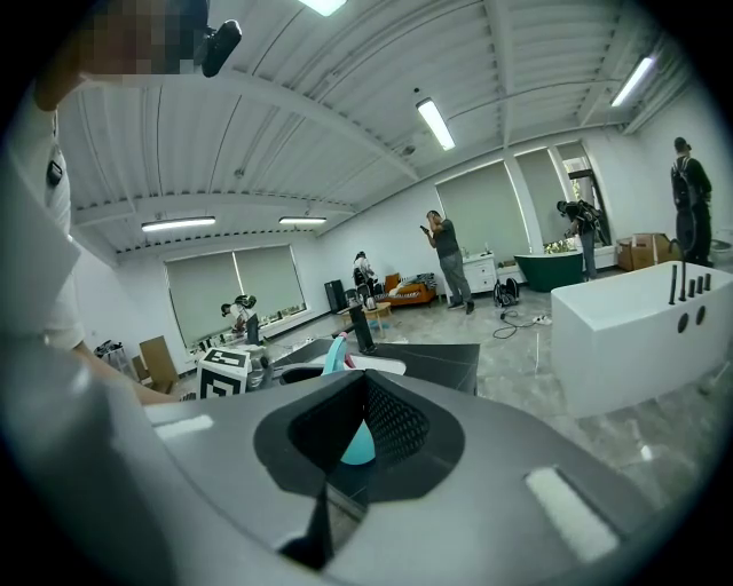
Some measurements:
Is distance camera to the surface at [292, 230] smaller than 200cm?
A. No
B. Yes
A
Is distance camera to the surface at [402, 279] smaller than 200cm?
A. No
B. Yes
A
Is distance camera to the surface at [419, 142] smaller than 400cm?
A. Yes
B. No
A
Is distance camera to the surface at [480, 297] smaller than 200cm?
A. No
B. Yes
A
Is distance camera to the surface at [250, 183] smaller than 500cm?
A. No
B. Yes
B
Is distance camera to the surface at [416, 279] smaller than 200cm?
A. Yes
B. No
B
